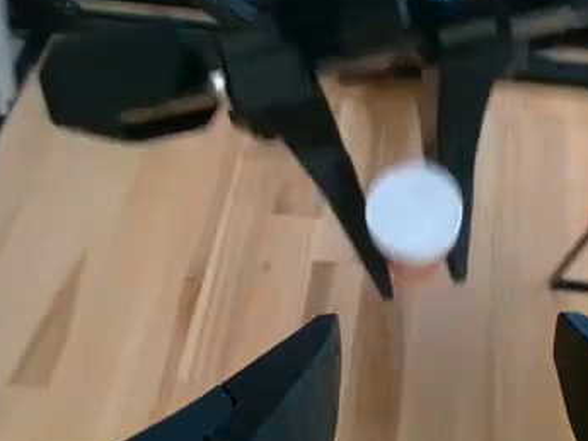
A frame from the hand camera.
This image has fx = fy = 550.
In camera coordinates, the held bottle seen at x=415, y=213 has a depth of 15.6 cm.
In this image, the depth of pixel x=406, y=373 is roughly 42.1 cm.
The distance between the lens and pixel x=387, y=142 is 52.1 cm.
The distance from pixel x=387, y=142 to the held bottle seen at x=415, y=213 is 37.6 cm.
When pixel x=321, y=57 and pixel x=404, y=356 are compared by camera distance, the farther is pixel x=404, y=356.
